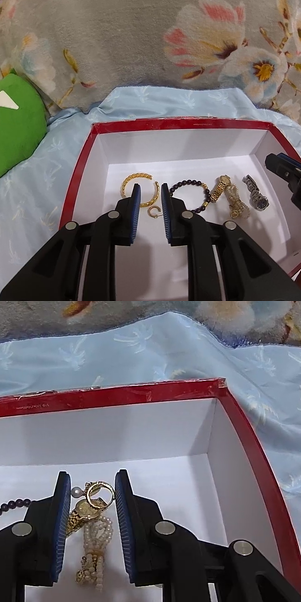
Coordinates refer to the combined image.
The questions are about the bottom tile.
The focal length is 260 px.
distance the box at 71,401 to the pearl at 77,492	9 cm.
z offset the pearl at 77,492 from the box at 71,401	3 cm.
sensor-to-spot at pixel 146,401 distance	21 cm.
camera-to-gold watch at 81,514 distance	21 cm.
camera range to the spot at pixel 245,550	8 cm.
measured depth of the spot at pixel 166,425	23 cm.
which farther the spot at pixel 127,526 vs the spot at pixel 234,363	The spot at pixel 234,363.
